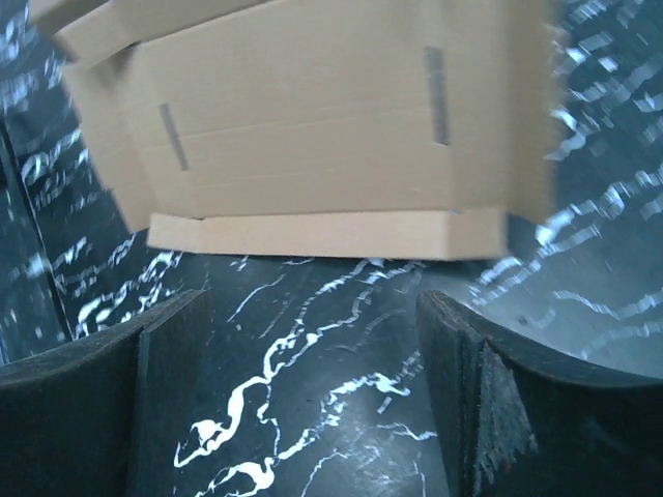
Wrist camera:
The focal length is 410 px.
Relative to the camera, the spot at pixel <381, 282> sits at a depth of 27.0 cm.
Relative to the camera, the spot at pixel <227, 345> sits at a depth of 29.3 cm.
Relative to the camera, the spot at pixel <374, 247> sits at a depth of 25.9 cm.
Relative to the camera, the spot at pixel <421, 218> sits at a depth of 24.5 cm.
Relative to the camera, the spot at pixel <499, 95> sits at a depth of 19.3 cm.
